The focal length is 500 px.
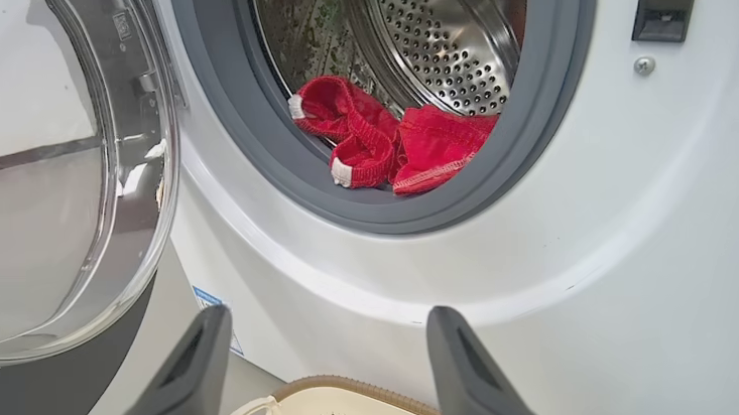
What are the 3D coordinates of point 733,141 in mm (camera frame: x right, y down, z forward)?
(158, -28, 234)

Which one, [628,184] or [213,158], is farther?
[213,158]

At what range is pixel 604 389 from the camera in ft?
1.123

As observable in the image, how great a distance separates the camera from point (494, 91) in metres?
0.669

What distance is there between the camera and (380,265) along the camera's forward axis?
440 millimetres

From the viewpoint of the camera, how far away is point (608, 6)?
0.254m

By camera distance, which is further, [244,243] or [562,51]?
[244,243]

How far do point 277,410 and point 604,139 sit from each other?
38.0 cm

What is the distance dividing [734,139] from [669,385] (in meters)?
0.160

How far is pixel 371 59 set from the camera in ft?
2.108

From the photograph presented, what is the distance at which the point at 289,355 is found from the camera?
0.581m

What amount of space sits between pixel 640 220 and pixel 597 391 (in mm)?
136

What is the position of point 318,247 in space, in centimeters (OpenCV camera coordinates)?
(-5.1, 3.9, 47.8)

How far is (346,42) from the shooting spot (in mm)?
628

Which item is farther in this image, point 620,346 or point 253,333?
point 253,333

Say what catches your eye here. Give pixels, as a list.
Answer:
- door hinge [143, 10]

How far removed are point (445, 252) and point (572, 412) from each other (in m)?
0.147

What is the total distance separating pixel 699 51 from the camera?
0.240 m
